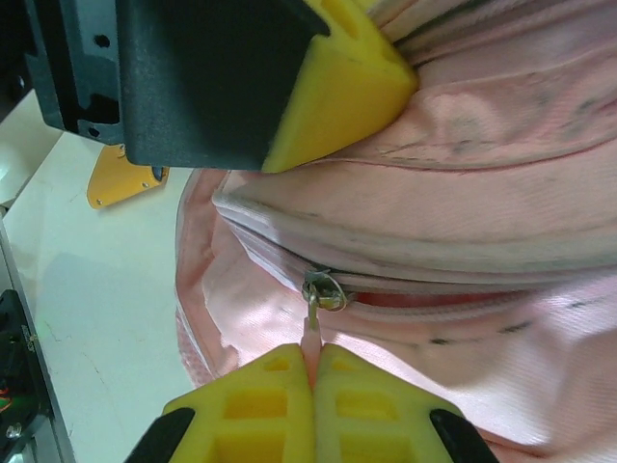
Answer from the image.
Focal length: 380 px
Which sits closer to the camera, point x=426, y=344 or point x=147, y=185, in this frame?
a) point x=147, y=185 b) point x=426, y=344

b

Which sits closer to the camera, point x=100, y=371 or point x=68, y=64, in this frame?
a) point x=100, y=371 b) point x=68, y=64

b

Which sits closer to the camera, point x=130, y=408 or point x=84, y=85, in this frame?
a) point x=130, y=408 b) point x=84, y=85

b

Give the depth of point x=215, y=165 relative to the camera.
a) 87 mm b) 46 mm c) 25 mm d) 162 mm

a

